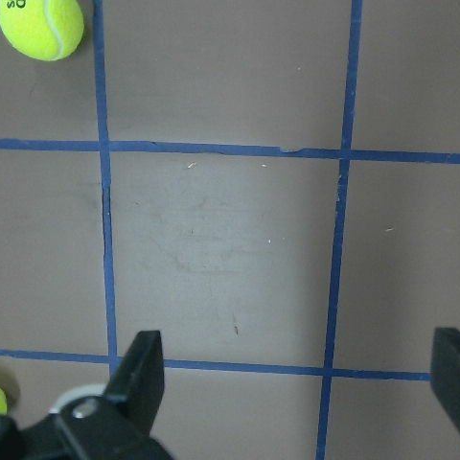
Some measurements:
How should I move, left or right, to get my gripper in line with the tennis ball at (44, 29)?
left
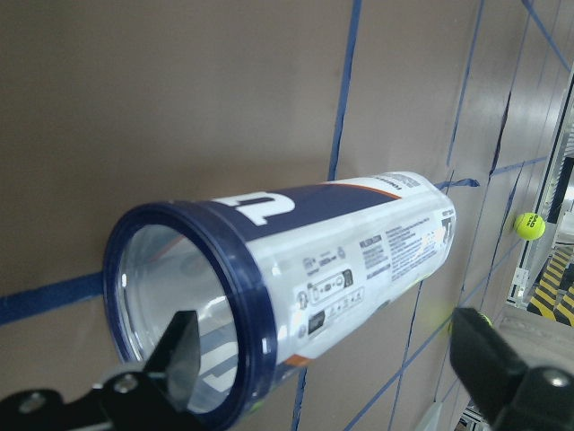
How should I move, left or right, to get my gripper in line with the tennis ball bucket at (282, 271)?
left
